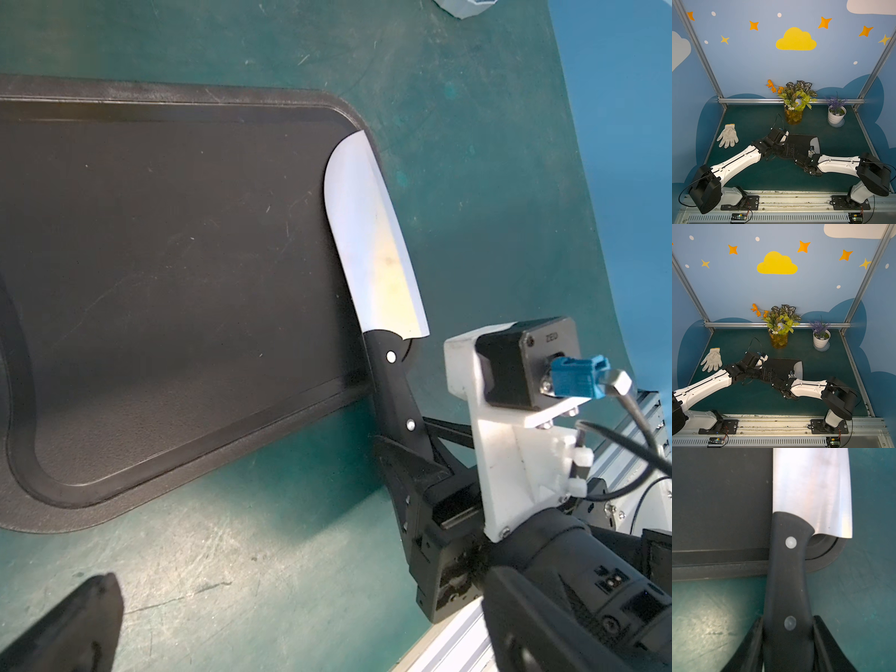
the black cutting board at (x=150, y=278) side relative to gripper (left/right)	left
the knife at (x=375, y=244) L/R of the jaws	right
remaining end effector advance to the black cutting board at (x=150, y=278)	139 millimeters
